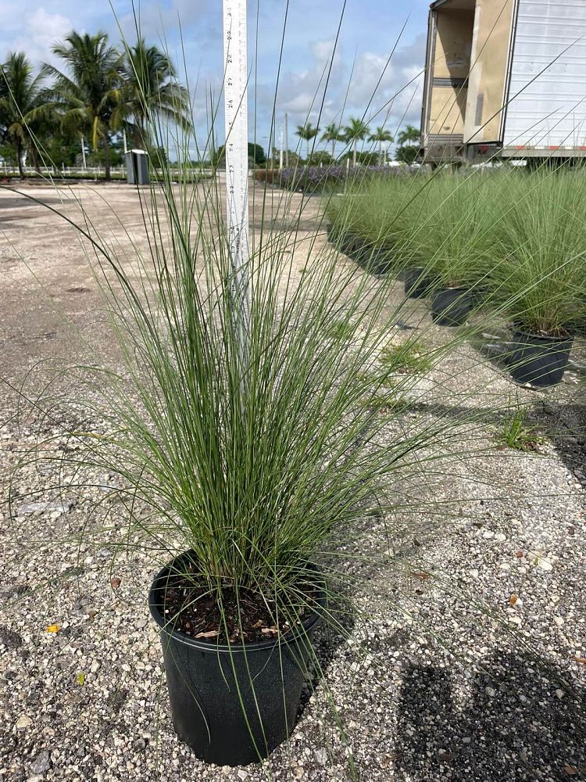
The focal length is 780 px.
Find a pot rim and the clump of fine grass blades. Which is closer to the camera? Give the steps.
Pot rim: at (228, 646), depth: about 121.7 cm
Clump of fine grass blades: at (242, 398), depth: about 140.3 cm
Comparison: 121.7 < 140.3
Answer: pot rim
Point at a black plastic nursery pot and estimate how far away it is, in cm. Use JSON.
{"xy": [233, 686], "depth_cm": 133.1}
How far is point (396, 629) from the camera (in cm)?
172.9
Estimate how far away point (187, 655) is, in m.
1.328
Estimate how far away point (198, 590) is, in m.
1.475
